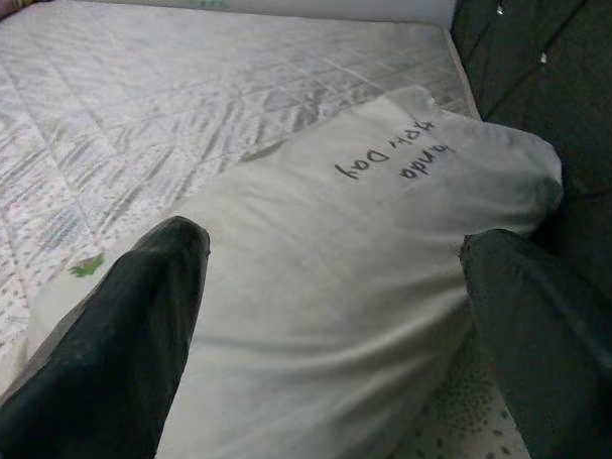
**For the log: distance between pixel (x=405, y=85) and pixel (x=8, y=17)? In cm, please. Number only.**
119.4

**Say the depth of pixel (x=414, y=227). In cm, please. Number only.**
36.3

**How far is pixel (x=493, y=154) away from pixel (x=158, y=105)? In cm, please. Number only.**
67.3

